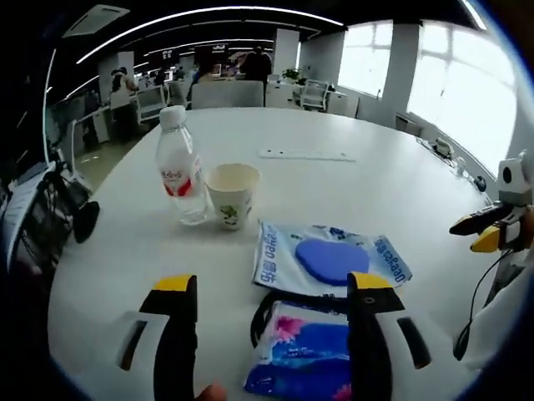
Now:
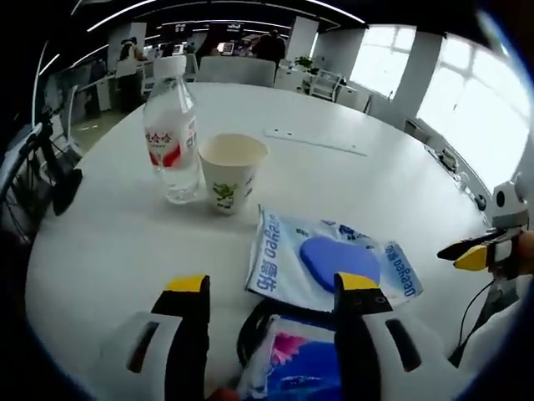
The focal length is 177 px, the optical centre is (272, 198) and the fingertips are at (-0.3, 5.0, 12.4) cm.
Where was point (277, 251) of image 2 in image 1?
[275, 253]
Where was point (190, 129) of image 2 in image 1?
[196, 165]
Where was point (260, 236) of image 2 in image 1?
[261, 243]
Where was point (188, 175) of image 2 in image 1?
[199, 201]
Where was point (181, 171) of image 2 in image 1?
[192, 199]
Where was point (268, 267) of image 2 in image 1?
[268, 265]
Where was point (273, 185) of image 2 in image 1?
[270, 200]
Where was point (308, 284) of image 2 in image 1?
[303, 276]
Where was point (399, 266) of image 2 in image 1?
[387, 256]
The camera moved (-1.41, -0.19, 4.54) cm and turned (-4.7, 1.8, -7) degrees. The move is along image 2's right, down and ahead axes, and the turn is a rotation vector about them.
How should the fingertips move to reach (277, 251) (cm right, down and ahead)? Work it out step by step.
Match in image 1: (275, 253)
Lens distortion: small
Without the rotation = (275, 253) rotated by (4.7, -1.8, 7) degrees = (264, 237)
Parallax in y = 237 - 251 = -14 px
Pixels from centre = 237 - 198 = 39 px
Depth = (focal length * move down - pixels from centre * move ahead) / parallax = (177 * (-0.19) - 39 * 4.54) / (-14) = (-33.63 - 177.06) / (-14) = -210.69 / (-14) = 15.0 cm
Right of the camera ≈ 0.4 cm
Down from the camera ≈ 4.7 cm
Offset = (right, down, depth) - fingertips = (0.4, 4.7, 15.0) - (-0.3, 5.0, 12.4) = (0.7, -0.3, 2.6) cm
Between the fingers? no
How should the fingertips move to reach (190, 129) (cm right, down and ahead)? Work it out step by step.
Match in image 1: (196, 165)
Lens distortion: too large to triangulate
Depth ≈ 15.2 cm
Right of the camera ≈ -8.1 cm
Down from the camera ≈ -6.8 cm
Offset = (right, down, depth) - fingertips = (-8.1, -6.8, 15.2) - (-0.3, 5.0, 12.4) = (-7.8, -11.8, 2.8) cm
Between the fingers? no
